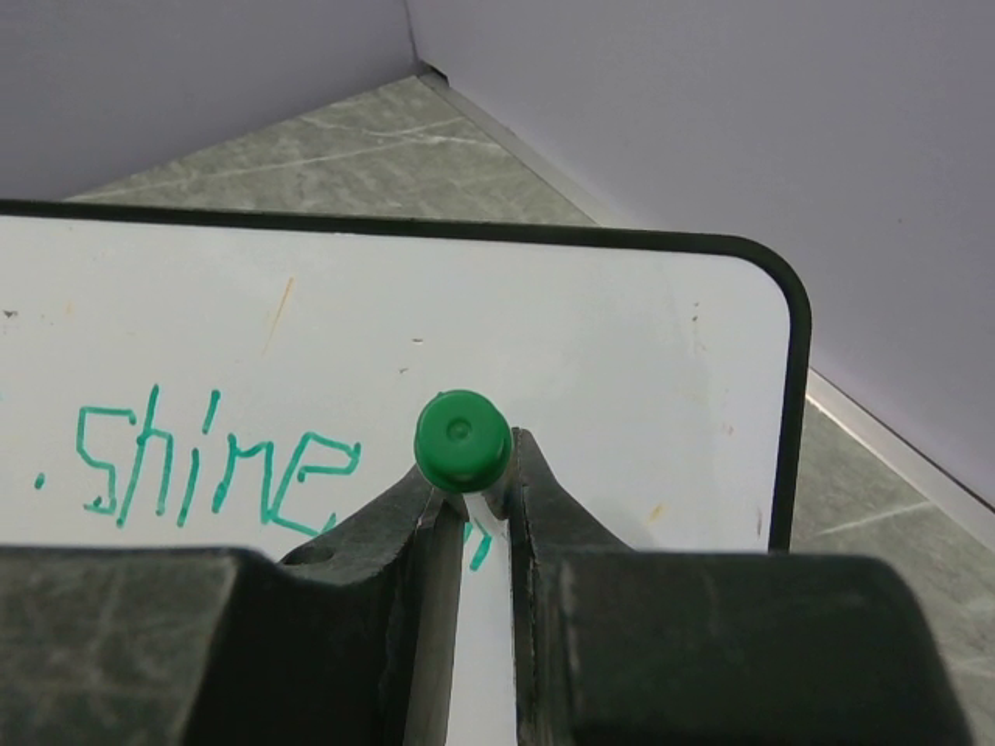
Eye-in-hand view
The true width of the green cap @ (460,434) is 1.6 centimeters.
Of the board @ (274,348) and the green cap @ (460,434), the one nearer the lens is the green cap.
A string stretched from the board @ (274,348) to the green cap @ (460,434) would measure 12.8 centimeters.
